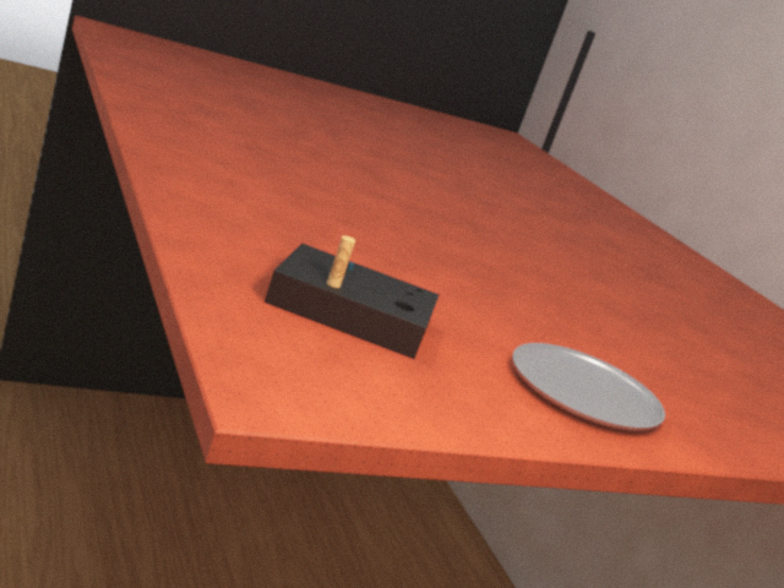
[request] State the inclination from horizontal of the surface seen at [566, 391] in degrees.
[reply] 0°
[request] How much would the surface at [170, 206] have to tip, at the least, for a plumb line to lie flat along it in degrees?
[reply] 90°
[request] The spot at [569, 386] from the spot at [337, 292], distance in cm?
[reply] 26 cm
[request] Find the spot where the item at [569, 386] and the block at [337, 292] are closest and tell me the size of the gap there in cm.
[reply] 9 cm
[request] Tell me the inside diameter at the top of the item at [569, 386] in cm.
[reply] 16 cm
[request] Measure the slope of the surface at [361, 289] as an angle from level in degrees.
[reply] 0°
